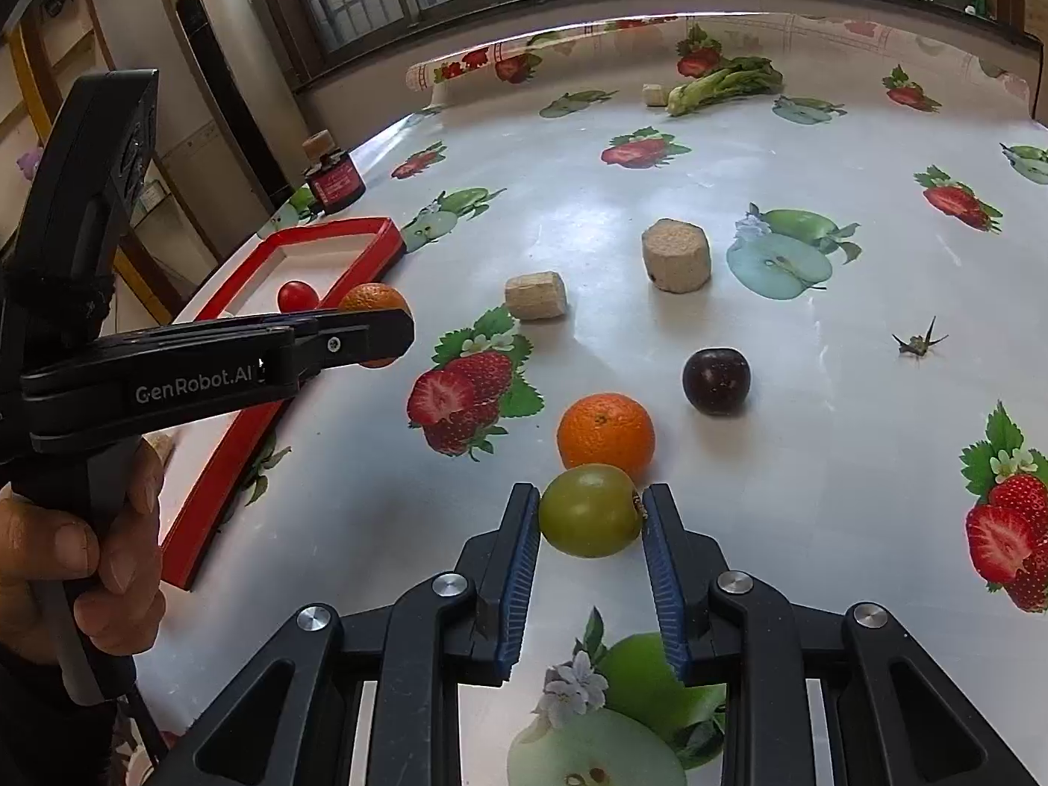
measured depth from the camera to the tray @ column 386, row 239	30 cm.
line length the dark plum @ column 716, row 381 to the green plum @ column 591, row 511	8 cm.
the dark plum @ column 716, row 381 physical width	3 cm.
